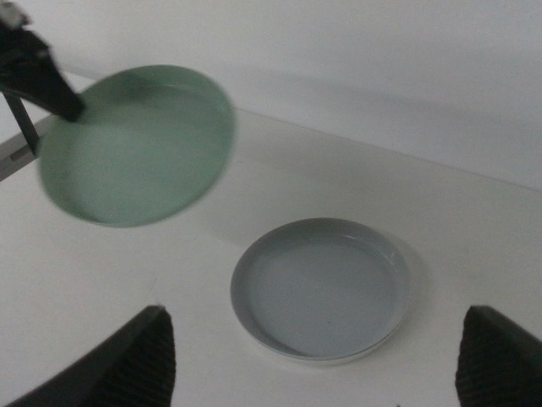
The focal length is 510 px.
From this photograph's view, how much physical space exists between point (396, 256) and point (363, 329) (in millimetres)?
95

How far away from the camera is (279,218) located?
0.632m

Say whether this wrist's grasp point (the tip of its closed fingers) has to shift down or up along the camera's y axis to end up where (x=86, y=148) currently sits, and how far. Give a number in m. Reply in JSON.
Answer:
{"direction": "up", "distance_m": 0.084}

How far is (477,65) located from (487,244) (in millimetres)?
206

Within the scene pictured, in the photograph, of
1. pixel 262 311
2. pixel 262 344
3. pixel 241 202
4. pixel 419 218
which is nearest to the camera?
pixel 262 344

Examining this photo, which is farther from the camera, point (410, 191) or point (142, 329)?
point (410, 191)

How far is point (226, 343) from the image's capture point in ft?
1.658

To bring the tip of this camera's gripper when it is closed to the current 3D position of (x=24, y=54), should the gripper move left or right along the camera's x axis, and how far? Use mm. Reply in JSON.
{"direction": "left", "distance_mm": 212}

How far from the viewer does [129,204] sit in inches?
17.55

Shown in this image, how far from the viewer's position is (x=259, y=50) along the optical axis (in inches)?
29.67

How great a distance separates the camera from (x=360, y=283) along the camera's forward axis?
53.5 cm

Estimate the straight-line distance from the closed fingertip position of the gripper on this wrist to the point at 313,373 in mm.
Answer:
372

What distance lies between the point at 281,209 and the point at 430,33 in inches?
10.76

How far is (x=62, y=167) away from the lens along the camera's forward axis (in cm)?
47.2

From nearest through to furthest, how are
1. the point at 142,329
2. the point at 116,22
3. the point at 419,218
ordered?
the point at 142,329 < the point at 419,218 < the point at 116,22

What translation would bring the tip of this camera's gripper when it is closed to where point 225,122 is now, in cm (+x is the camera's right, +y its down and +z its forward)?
(-5.4, -10.9, 36.5)

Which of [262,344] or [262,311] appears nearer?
[262,344]

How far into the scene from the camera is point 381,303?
20.19 inches

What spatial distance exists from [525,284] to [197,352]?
336mm

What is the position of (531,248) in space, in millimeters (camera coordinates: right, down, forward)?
(281, 48, 547)

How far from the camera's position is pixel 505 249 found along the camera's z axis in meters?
0.550

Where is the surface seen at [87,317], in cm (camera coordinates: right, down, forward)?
(-19.6, 12.2, 55.3)

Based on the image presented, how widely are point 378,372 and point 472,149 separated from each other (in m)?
0.331

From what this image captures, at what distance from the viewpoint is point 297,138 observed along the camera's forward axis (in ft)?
2.489

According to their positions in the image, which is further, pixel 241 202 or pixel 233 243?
pixel 241 202

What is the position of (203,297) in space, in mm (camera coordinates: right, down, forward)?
(-73, 102, 553)

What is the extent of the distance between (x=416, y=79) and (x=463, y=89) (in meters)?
0.060
